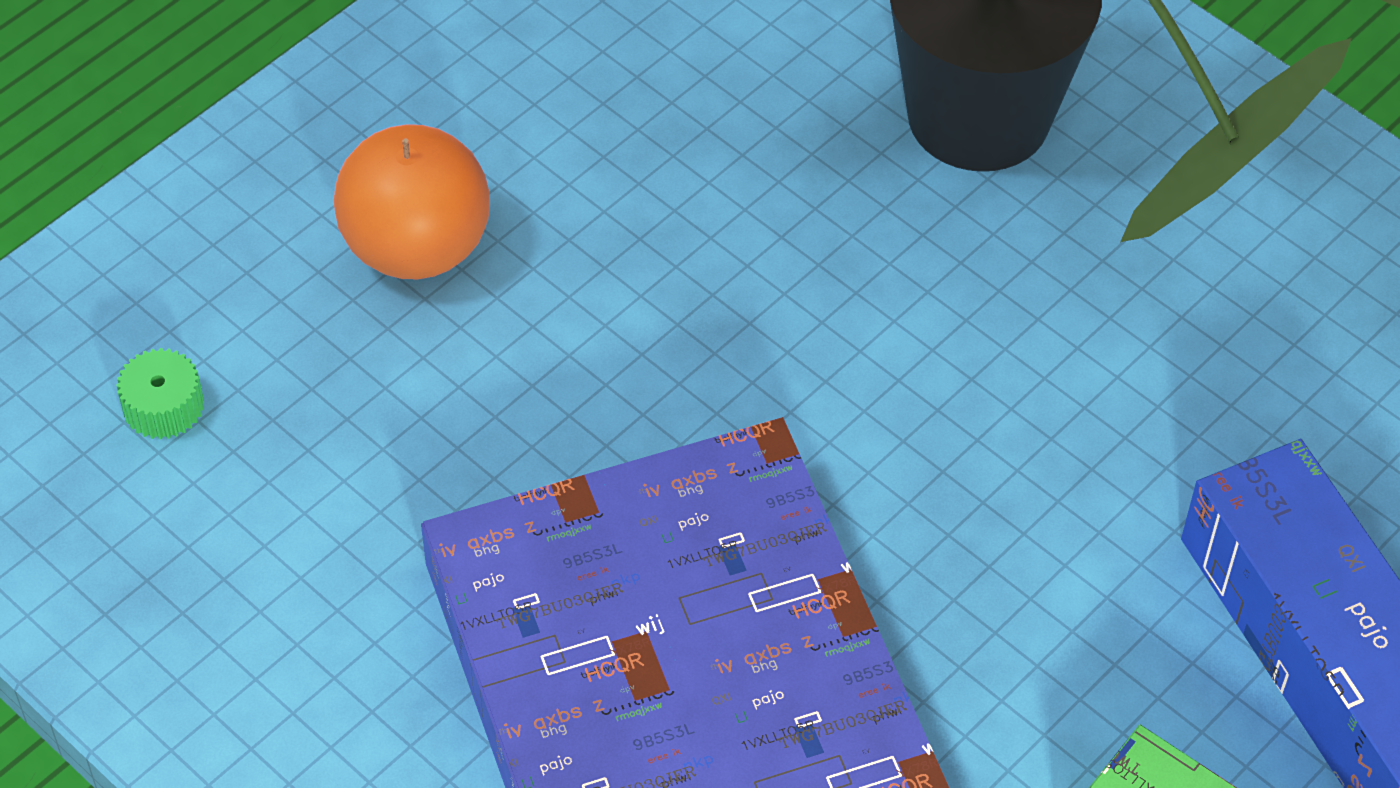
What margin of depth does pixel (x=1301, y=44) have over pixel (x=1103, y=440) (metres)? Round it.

1.1 m

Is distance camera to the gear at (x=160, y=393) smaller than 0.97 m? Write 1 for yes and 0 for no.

0

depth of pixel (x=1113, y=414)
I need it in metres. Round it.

1.3 m

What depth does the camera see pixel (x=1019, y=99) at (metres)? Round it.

1.3 m

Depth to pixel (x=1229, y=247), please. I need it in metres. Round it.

1.3 m

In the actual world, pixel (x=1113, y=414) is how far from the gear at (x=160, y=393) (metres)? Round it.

0.4 m

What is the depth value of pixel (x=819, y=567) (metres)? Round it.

1.2 m

